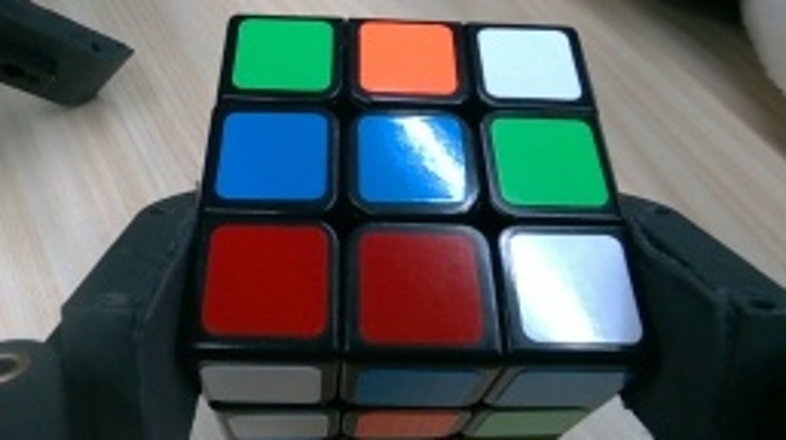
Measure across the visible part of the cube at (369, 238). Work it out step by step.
Actual size ≈ 5.2 cm
Endpoints: (200, 234), (625, 246)
Size in pixels = sqrt((625 - 200)^2 + (246 - 234)^2) = 425 px
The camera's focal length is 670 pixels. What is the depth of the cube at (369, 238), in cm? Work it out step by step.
Distance from the camera = focal length * actual size / size in pixels = 670 * 5.2 / 425 = 8.2 cm
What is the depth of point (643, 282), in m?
0.078
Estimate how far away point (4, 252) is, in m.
0.164
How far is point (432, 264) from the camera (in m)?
0.078
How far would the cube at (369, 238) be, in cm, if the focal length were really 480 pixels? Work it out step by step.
Distance from the camera = focal length * actual size / size in pixels = 480 * 5.2 / 425 = 5.9 cm
